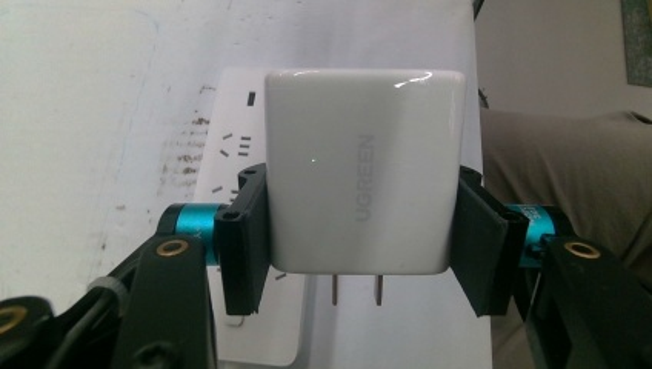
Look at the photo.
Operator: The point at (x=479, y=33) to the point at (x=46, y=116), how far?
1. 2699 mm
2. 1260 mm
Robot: 2
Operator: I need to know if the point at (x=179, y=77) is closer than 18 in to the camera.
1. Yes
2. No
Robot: 1
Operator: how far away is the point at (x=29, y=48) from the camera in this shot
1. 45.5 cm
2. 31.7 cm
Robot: 2
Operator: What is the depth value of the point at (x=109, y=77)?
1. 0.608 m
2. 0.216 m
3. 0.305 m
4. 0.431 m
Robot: 3
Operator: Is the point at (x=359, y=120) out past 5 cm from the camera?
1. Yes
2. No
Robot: 1
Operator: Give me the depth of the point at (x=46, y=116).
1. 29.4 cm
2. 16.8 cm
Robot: 1
